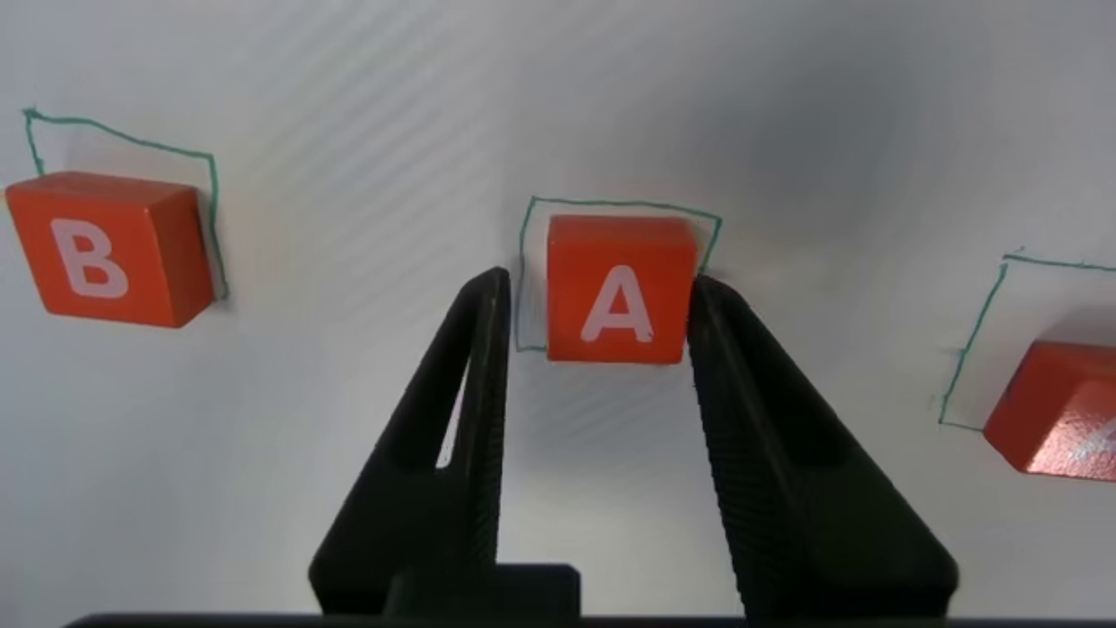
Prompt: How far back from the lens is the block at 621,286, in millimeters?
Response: approximately 113 millimeters

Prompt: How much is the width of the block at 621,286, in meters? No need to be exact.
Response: approximately 0.03 meters

